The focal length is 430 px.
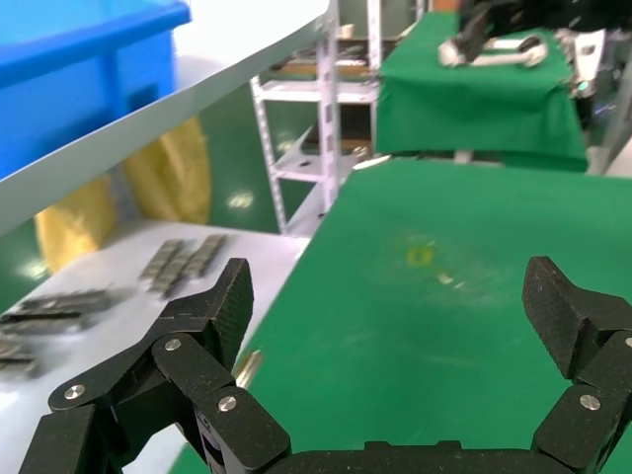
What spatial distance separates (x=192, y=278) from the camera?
2.287 ft

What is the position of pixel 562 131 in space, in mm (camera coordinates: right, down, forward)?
(670, -287, 1108)

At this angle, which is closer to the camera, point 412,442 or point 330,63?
point 412,442

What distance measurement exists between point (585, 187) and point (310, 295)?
472mm

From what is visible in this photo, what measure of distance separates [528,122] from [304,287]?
93.4 centimetres

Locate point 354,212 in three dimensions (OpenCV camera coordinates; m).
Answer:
(0.057, -0.035, 0.633)

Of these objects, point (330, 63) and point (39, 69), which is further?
point (330, 63)

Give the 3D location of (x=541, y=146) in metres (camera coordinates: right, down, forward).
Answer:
(0.634, -0.255, 1.152)

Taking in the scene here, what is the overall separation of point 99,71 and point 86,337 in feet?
1.545

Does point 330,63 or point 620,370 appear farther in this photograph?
point 330,63

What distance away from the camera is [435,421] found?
372 millimetres

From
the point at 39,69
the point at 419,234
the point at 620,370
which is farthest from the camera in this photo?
the point at 419,234

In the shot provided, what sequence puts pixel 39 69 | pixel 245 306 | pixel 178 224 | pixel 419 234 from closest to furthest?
pixel 245 306, pixel 39 69, pixel 419 234, pixel 178 224

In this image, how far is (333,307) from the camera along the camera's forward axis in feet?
1.608

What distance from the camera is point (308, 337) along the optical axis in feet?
1.507

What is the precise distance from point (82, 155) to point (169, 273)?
470 mm

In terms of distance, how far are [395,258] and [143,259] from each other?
43.5 cm

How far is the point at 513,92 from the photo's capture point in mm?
1099

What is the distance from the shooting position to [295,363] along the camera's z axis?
43.6 cm

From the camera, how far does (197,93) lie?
32.7 cm

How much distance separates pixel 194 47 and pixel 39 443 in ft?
1.363

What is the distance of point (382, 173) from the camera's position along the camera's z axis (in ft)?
2.344

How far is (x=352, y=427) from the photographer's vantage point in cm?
37.6
